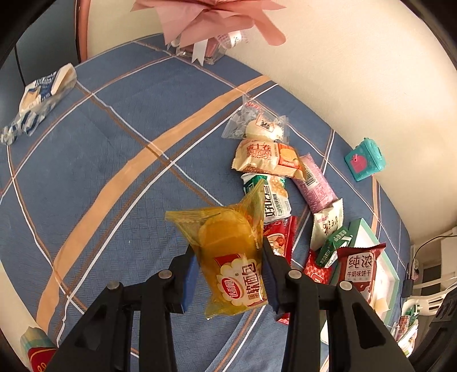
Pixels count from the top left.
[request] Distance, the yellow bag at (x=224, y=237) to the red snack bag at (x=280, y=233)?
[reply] Roughly 9.7 cm.
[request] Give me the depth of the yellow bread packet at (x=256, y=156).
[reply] Roughly 21.4 cm.
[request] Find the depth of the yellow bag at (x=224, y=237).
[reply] Roughly 10.0 cm.
